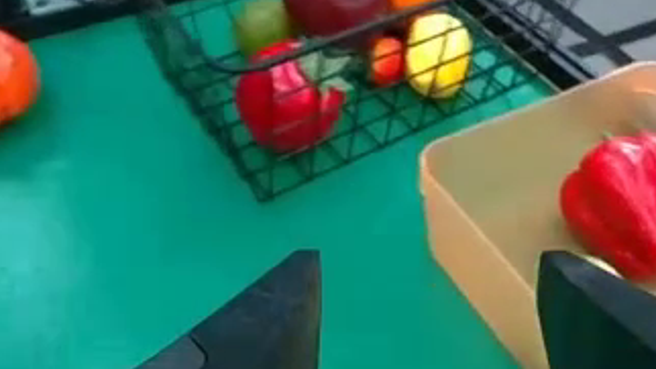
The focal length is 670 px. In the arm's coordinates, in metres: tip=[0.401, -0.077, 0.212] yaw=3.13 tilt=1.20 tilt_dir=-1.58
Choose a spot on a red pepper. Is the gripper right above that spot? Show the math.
Red pepper: at (638, 202)
Spot straight below the gripper: below the picture
Error right in the picture ~ 0.121 m
Error up in the picture ~ 0.174 m
Picture right, in the arm's axes = (cos(yaw), sin(yaw)) = (cos(3.13), sin(3.13)) = (-1.000, 0.012)
Picture up, in the arm's axes = (-sin(yaw), cos(yaw)) = (-0.012, -1.000)
Move = error right * picture right + error up * picture up = 0.121 * (-1.000, 0.012) + 0.174 * (-0.012, -1.000) = (-0.123, -0.173) m
Goal = tip + move = (0.401, -0.077) + (-0.123, -0.173) = (0.278, -0.250) m
Length of the move = sqrt((-0.123)**2 + (-0.173)**2) = 0.212 m
Lined up (within 0.02 m)? 0.212 >= 0.02, so no
